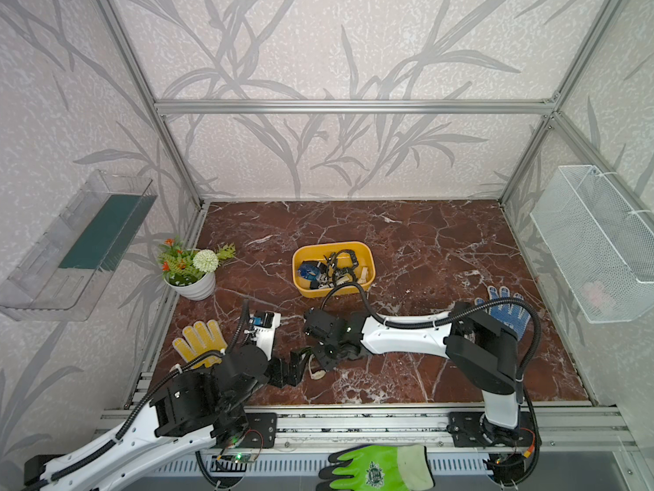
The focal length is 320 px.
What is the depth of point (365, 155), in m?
1.127
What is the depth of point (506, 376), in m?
0.474
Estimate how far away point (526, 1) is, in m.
0.777
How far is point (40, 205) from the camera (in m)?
0.622
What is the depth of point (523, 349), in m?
0.877
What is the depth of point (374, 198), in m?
1.259
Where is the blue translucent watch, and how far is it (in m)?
(310, 270), 0.974 m
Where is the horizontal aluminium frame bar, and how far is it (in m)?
(162, 107), 0.947 m
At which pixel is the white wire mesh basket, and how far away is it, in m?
(603, 267), 0.799 m
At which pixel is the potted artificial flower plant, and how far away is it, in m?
(191, 275), 0.901 m
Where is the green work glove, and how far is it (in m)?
(351, 468), 0.692 m
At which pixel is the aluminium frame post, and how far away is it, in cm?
(105, 2), 74.7 cm
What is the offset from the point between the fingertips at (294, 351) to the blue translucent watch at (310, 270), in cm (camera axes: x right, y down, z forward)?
1.6, -15.1, 24.5
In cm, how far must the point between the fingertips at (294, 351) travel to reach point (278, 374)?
10.6
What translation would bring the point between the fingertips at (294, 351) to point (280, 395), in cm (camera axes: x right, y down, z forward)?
-4.6, 13.9, 7.6
